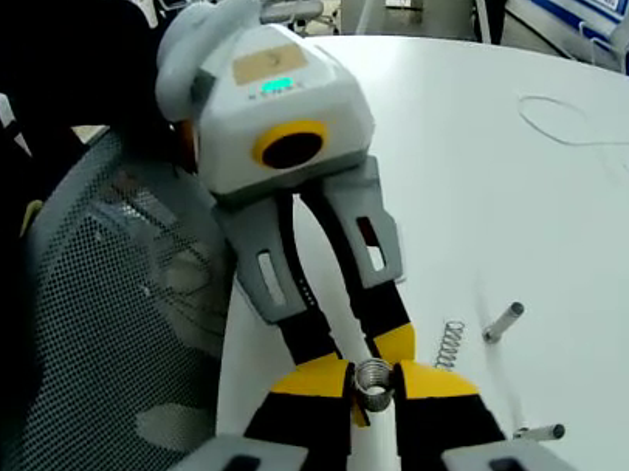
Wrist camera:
The spring seen at (450, 341) sits 246 millimeters from the camera.
Comparing how far the point at (335, 275) and the point at (457, 45) are from the camera, the farther is the point at (457, 45).
Between the point at (364, 172) and the point at (333, 45), the one that comes first in depth is the point at (364, 172).
The camera is separated from the point at (464, 361) by 234 millimeters.
Judging by eye, the point at (409, 282) is 284 millimeters from the camera.
The point at (490, 89) is at a depth of 479 millimeters.
